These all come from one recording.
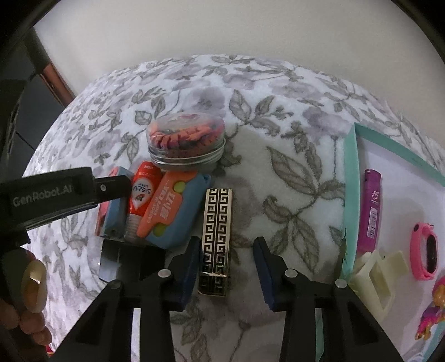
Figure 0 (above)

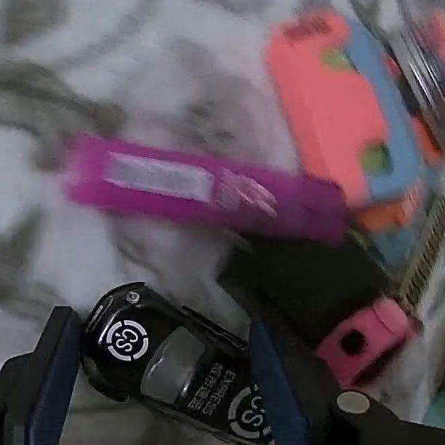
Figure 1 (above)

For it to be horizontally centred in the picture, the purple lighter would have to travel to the right.
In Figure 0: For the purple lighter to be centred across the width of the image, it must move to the left.
